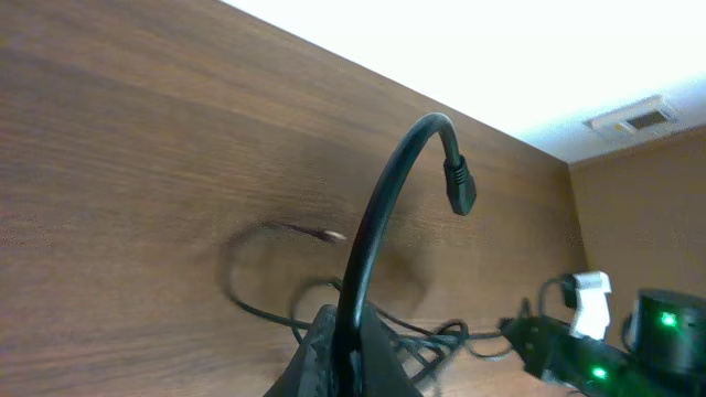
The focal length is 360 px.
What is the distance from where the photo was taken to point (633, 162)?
2.922ft

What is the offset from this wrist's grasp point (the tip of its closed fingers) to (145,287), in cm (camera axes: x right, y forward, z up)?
(-18.7, 22.5, -4.5)

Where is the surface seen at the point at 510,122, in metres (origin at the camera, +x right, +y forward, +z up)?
(0.337, 0.770, 0.165)

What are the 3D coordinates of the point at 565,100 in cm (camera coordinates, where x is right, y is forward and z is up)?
(41.2, 69.3, 19.2)

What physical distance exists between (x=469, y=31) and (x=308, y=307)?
437 mm

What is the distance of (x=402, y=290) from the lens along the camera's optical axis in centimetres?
50.8

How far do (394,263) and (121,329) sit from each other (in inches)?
13.03

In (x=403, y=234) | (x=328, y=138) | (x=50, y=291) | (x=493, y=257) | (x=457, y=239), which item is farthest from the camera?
(x=493, y=257)

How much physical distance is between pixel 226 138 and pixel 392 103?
0.971ft

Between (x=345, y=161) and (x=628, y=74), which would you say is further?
(x=628, y=74)

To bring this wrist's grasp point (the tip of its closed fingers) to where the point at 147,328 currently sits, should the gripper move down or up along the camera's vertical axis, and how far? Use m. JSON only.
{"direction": "down", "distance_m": 0.080}

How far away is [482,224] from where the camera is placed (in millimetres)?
670

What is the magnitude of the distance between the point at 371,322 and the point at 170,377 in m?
0.315

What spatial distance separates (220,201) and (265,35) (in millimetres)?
236

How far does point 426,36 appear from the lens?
20.51 inches

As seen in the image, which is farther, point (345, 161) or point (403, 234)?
point (403, 234)

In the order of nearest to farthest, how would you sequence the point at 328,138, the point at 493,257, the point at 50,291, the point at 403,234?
the point at 50,291
the point at 328,138
the point at 403,234
the point at 493,257

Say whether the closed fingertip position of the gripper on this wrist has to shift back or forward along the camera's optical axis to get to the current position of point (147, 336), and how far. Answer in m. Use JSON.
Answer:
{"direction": "forward", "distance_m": 0.217}

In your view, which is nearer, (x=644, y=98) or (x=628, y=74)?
(x=628, y=74)

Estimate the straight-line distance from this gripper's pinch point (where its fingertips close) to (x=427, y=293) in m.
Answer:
0.469

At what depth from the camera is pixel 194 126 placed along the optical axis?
384 millimetres

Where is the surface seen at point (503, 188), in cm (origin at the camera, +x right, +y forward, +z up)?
(31.5, 75.2, 2.4)

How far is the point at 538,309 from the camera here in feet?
2.313

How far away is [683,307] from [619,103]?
1.761ft

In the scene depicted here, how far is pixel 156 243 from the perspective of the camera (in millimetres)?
334

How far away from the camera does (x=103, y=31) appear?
35.0cm

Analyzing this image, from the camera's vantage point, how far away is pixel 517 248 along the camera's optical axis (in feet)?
2.387
